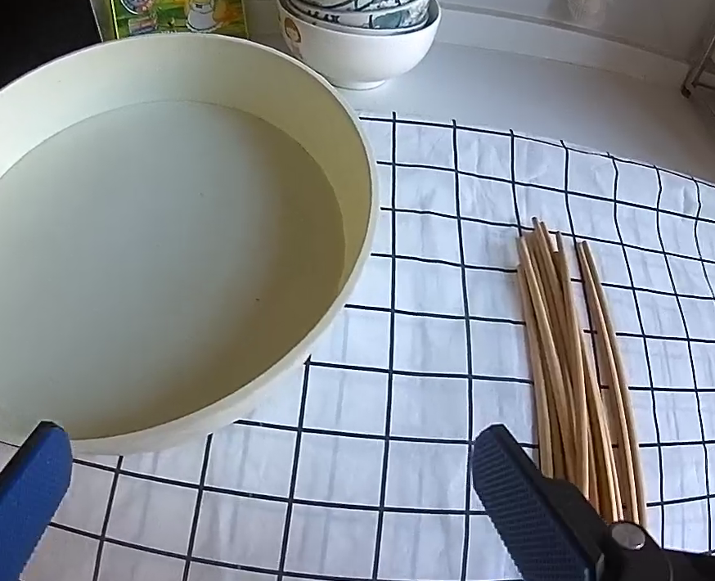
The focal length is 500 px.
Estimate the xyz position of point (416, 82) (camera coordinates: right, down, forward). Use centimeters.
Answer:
(5.9, -18.9, 43.2)

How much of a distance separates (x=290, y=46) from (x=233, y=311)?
232 mm

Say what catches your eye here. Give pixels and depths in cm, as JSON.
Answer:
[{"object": "large round cream basin", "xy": [339, 148], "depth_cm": 29.4}]

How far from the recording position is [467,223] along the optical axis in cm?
34.7

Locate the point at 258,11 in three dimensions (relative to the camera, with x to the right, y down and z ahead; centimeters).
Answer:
(-8.6, -26.9, 42.3)

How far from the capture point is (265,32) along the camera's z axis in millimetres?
437

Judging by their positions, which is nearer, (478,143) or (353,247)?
(353,247)

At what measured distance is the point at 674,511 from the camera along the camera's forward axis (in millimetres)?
257

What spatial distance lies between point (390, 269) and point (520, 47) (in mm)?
337

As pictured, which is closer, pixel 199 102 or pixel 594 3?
pixel 199 102

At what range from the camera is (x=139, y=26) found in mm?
390

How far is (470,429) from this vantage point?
0.891ft

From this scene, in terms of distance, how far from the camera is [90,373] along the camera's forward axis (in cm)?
23.5

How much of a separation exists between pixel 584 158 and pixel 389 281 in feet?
0.661

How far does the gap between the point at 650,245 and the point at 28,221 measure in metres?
0.469

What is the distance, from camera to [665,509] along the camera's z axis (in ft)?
0.845

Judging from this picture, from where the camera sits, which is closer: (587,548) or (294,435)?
(587,548)

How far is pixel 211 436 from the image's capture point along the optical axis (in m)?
0.252
